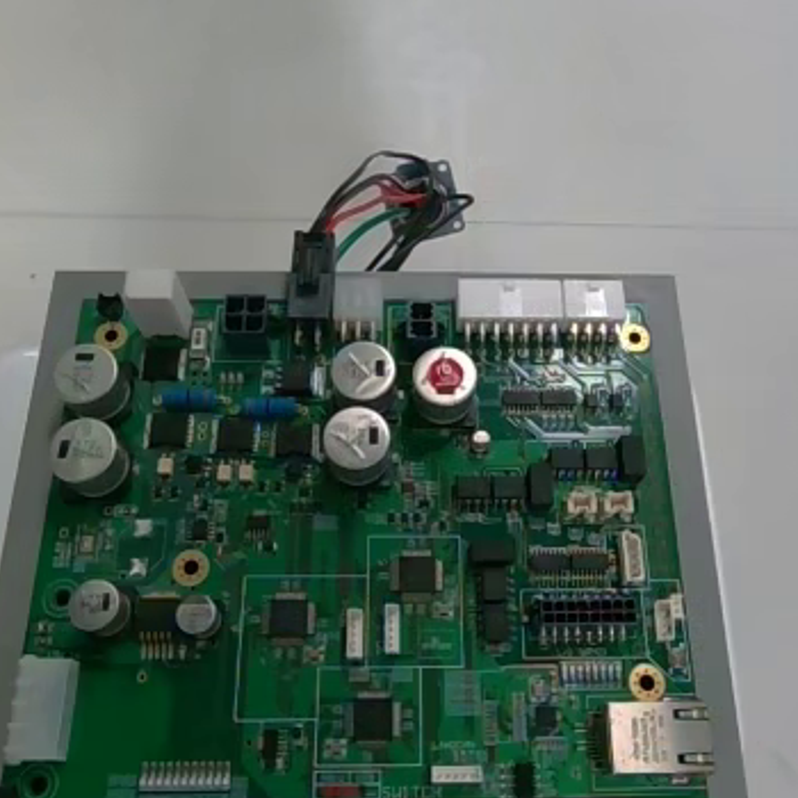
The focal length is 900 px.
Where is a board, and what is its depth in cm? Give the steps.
Pixel: (448, 621)
Endpoints: (39, 555), (677, 548)
Span in the image = √((677 − 39)² + (555 − 548)²) = 638 px
True span ≈ 17.3 cm
Depth = focal length × true span ÷ span in the image = 900 × 17.3 ÷ 638 = 24.4 cm
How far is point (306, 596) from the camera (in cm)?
23.7
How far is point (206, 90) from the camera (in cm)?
49.5
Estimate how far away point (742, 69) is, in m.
0.516
